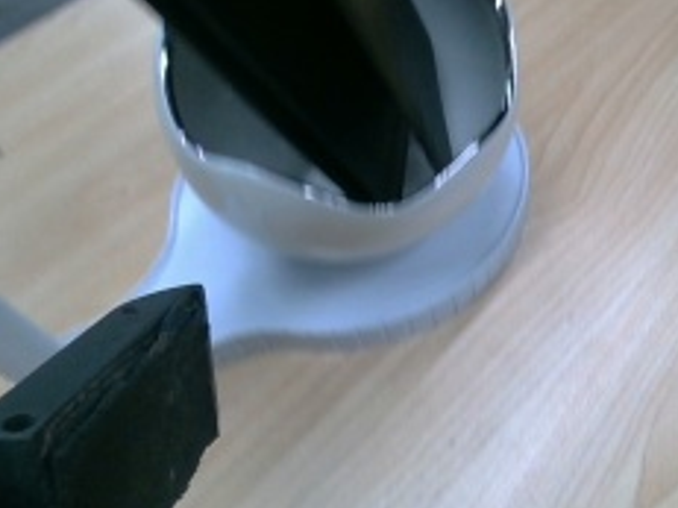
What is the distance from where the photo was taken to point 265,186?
0.679ft

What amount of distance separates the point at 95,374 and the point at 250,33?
12.1 centimetres

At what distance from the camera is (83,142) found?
379mm

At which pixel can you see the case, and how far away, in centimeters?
(280, 39), 18.1 centimeters

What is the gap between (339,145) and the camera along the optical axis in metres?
0.22

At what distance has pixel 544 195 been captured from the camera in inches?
11.30

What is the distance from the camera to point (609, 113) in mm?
308

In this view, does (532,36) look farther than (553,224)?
Yes

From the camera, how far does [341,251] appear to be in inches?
8.99

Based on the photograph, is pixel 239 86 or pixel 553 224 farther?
pixel 553 224

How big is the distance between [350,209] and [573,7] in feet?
0.79

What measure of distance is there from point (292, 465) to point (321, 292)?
0.07 meters

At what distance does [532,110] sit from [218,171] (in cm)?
18.1

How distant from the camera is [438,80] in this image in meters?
0.28

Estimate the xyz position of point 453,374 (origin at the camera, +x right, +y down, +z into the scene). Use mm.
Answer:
(45, 47, 246)

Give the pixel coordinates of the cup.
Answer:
[294, 221]

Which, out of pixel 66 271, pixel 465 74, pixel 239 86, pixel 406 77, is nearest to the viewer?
pixel 239 86

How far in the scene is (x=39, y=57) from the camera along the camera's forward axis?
0.44 metres

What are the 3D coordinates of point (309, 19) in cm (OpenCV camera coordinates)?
(-0.8, -6.9, 19.1)
